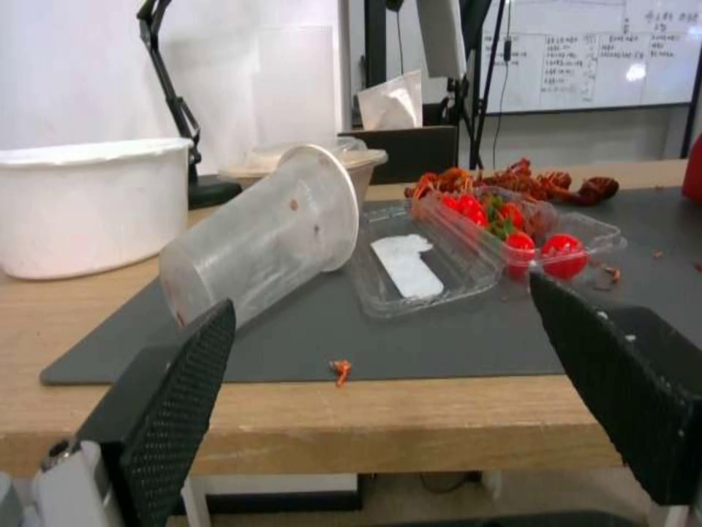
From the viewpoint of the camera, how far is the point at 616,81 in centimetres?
241.5

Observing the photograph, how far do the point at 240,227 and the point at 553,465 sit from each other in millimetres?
206

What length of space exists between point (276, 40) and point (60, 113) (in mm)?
505

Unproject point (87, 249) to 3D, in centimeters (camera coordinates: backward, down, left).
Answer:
(-35.2, -1.2, 26.2)

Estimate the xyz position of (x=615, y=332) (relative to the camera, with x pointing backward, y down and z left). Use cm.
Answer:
(-8.2, 1.1, -6.1)

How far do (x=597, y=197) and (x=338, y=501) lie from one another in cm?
92.5

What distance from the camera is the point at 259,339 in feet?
0.789

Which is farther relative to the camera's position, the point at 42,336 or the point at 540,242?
the point at 540,242

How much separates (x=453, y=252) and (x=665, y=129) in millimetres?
3437

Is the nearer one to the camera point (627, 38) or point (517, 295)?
point (517, 295)

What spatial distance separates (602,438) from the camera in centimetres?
16.3

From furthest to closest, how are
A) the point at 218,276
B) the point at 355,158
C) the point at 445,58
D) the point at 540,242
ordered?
the point at 445,58 > the point at 355,158 > the point at 540,242 > the point at 218,276

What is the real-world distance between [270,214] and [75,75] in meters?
0.779

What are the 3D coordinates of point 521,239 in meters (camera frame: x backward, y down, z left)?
(-0.295, -0.017, -0.142)

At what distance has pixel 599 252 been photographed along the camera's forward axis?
26.7 centimetres

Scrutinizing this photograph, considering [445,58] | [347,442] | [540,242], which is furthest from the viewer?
[445,58]

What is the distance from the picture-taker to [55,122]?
0.775 m

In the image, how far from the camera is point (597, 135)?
271.1 centimetres

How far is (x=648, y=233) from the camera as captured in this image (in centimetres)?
37.6

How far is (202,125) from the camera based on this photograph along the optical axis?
0.776 metres

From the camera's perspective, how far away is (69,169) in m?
0.321

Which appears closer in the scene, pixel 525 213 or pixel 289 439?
pixel 289 439

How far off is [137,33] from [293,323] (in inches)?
29.01
